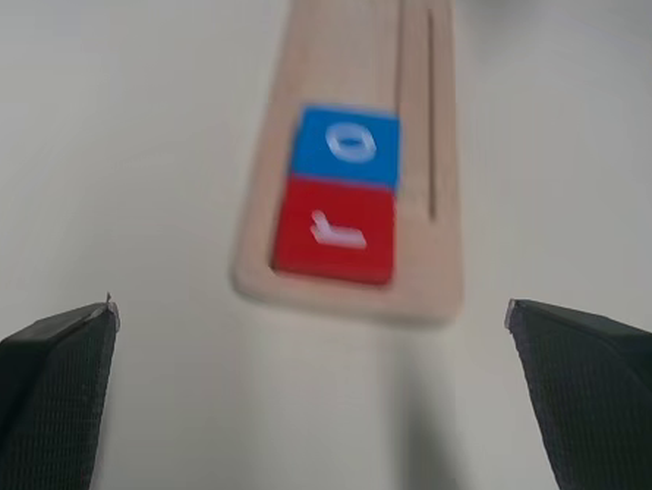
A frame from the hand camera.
what is distance of the blue block @ (345, 143) to the camera
[cm] Round it.
Answer:
around 16 centimetres
Let's figure out how wide the blue block @ (345, 143) is. [cm] Round it.
Answer:
around 3 centimetres
Distance from camera: which is greater, the red block @ (334, 233) or the pale wooden tray?
Answer:
the pale wooden tray
Does the red block @ (334, 233) fit in 6 centimetres of space side to side? Answer yes or no.
Answer:
yes
